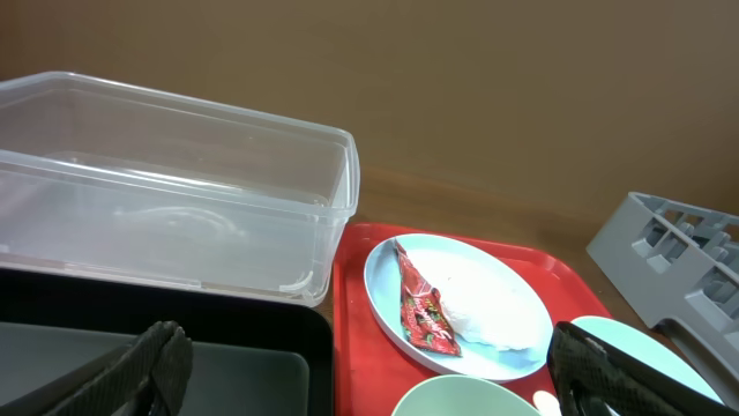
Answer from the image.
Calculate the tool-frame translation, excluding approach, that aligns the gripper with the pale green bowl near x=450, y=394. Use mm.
56 right, 154 down
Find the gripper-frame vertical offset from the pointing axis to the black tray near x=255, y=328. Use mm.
127 down
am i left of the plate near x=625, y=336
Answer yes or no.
Yes
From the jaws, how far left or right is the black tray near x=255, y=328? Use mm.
84 left
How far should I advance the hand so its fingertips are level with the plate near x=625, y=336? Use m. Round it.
0.17
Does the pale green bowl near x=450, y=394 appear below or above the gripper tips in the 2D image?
Below
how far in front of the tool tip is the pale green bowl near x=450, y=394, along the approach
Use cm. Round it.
10
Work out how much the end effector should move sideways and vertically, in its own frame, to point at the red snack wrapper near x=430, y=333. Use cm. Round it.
5 right, 16 down
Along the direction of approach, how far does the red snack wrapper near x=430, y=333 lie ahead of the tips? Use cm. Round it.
17
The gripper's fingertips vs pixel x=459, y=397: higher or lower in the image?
Higher
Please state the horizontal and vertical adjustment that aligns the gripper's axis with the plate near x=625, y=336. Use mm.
226 right, 173 down
